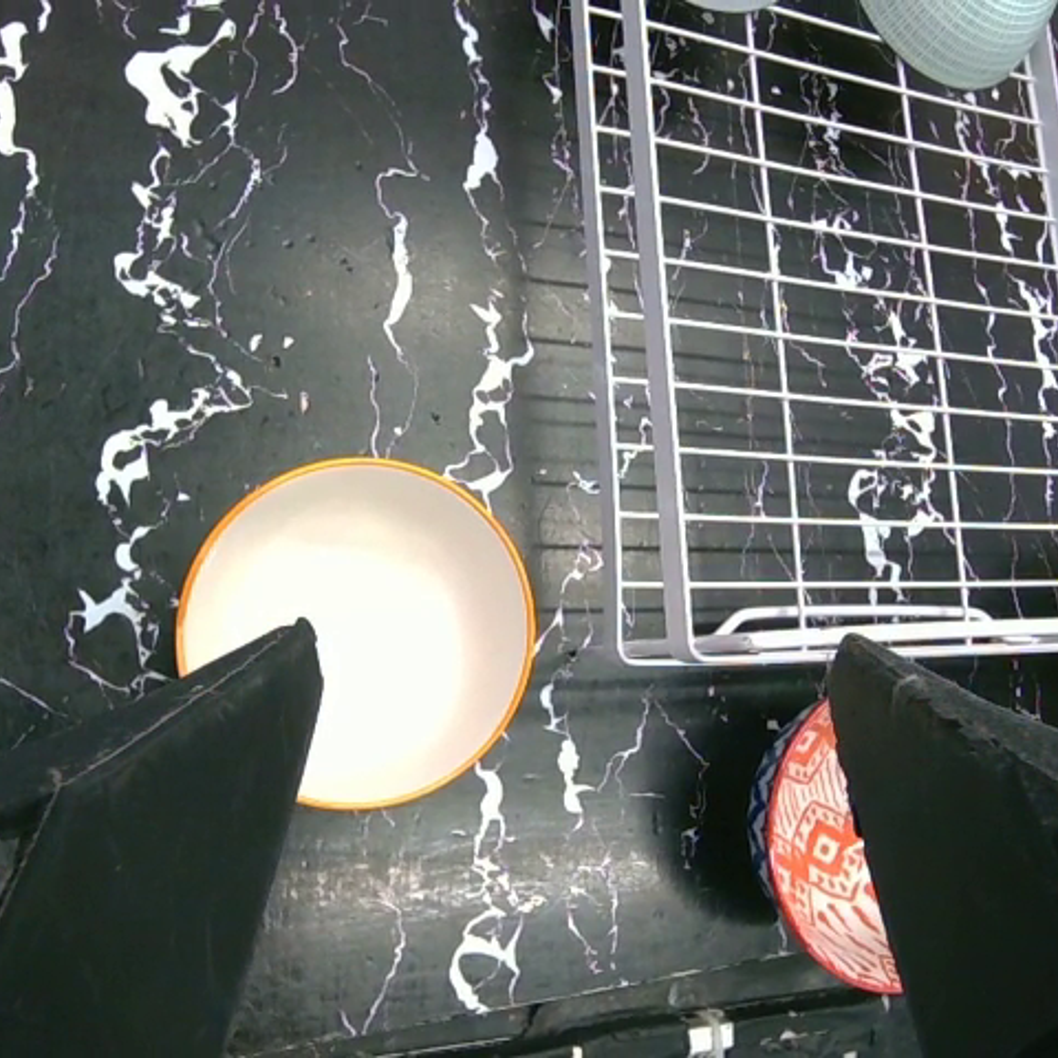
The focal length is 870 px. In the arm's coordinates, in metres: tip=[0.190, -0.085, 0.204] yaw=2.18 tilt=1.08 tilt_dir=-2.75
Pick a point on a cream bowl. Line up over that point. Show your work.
Cream bowl: at (366, 629)
Going straight down, the gripper lands at: (401, 661)
Offset right in the image ≈ -0.012 m
Offset up in the image ≈ 0.012 m
Image right, in the arm's axes = (cos(yaw), sin(yaw)) = (cos(2.18), sin(2.18)) = (-0.572, 0.820)
Image up, in the arm's axes = (-sin(yaw), cos(yaw)) = (-0.820, -0.572)
Move = offset right × image right + offset up × image up = -0.012 × (-0.572, 0.820) + 0.012 × (-0.820, -0.572) = (-0.003, -0.017) m
New position = tip + move = (0.190, -0.085) + (-0.003, -0.017) = (0.187, -0.102) m
Length of the move = √((-0.003)² + (-0.017)²) = 0.017 m
Lined up to begin with (within 0.02 m)? 0.017 < 0.02, so yes
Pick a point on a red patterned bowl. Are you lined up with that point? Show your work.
Red patterned bowl: at (829, 871)
Going straight down, the gripper lands at: (401, 661)
Offset right in the image ≈ 0.186 m
Offset up in the image ≈ -0.087 m
Image right, in the arm's axes = (cos(yaw), sin(yaw)) = (cos(2.18), sin(2.18)) = (-0.572, 0.820)
Image up, in the arm's axes = (-sin(yaw), cos(yaw)) = (-0.820, -0.572)
Move = offset right × image right + offset up × image up = 0.186 × (-0.572, 0.820) + (-0.087) × (-0.820, -0.572) = (-0.035, 0.202) m
New position = tip + move = (0.190, -0.085) + (-0.035, 0.202) = (0.155, 0.117) m
Length of the move = √((-0.035)² + 0.202²) = 0.205 m
Lined up (within 0.02 m)? 0.205 ≥ 0.02, so no
